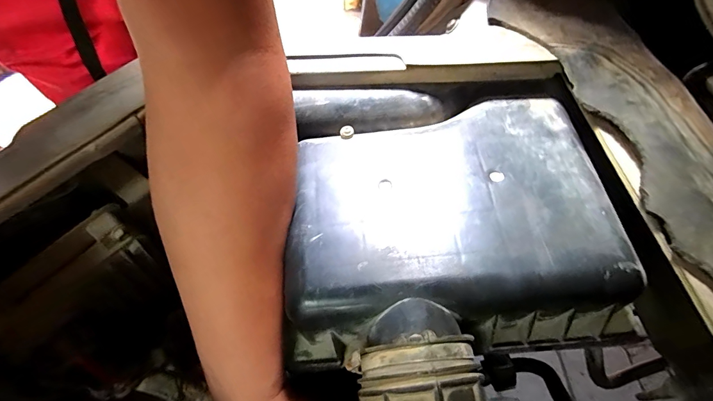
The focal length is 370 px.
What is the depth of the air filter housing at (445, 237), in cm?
28.6
